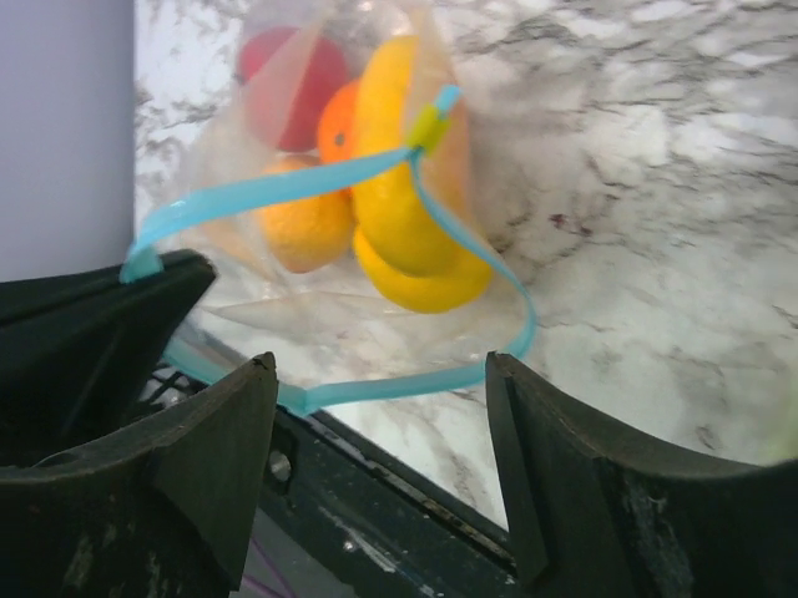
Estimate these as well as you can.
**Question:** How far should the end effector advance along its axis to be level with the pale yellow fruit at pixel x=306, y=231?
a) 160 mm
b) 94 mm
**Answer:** a

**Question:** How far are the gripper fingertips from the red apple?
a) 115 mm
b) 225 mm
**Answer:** b

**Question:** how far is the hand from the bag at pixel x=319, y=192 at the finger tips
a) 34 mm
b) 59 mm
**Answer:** b

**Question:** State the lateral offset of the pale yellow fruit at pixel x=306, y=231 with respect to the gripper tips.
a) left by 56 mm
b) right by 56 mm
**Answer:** a

